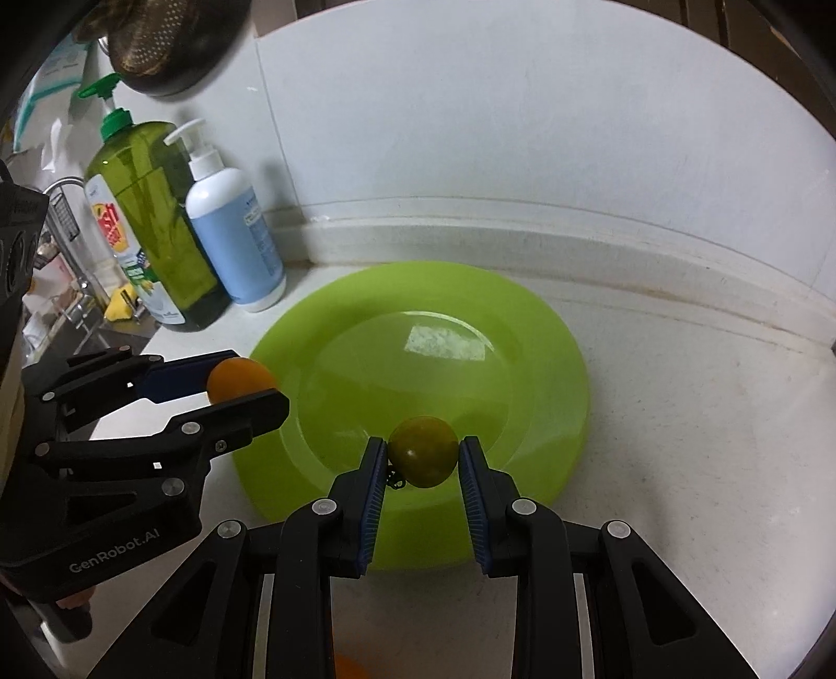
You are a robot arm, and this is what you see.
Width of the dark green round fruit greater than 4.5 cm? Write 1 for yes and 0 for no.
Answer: 0
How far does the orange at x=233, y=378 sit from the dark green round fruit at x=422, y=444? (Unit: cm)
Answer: 8.9
